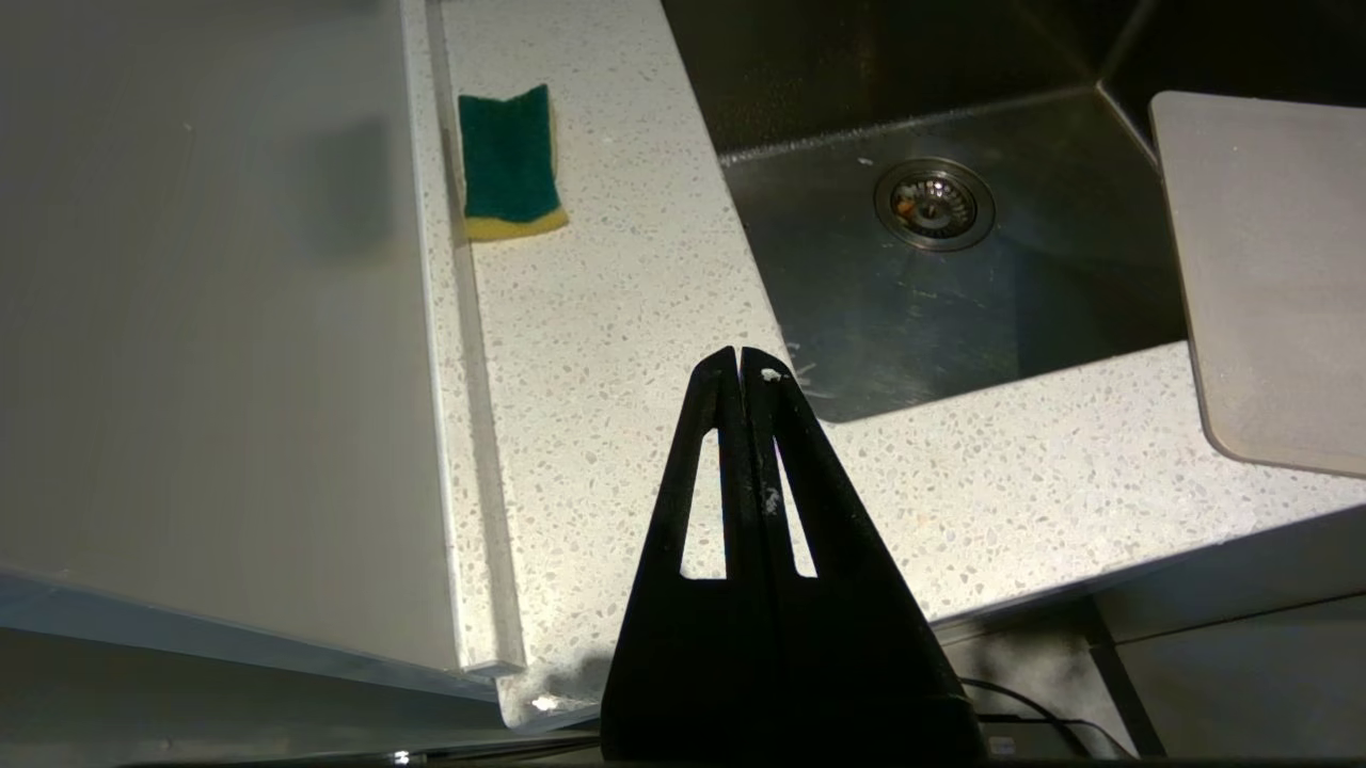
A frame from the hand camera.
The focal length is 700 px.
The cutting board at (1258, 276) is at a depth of 16 inches.
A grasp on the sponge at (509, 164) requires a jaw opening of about 2 inches.
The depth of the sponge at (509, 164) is 16 inches.
